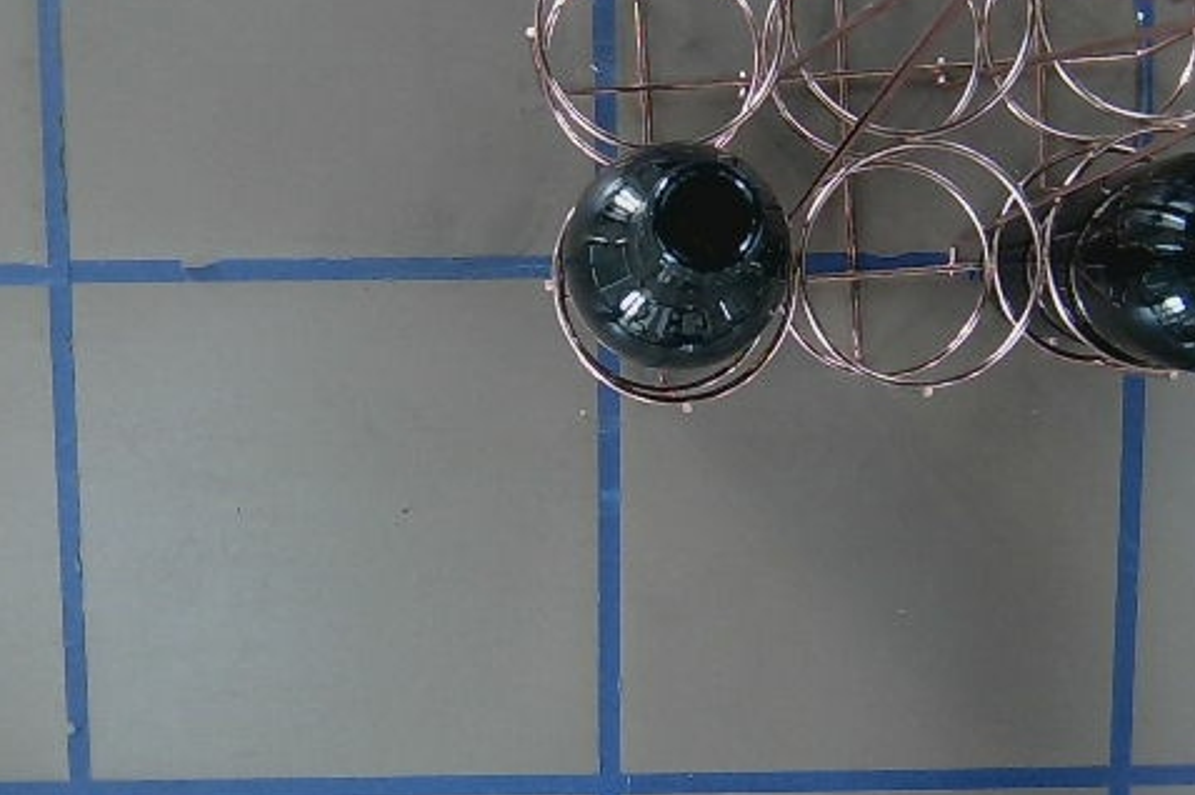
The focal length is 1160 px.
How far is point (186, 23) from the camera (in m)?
0.51
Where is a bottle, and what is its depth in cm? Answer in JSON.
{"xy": [676, 243], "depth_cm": 26.3}
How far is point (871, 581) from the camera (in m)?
0.53
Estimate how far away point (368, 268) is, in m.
0.52
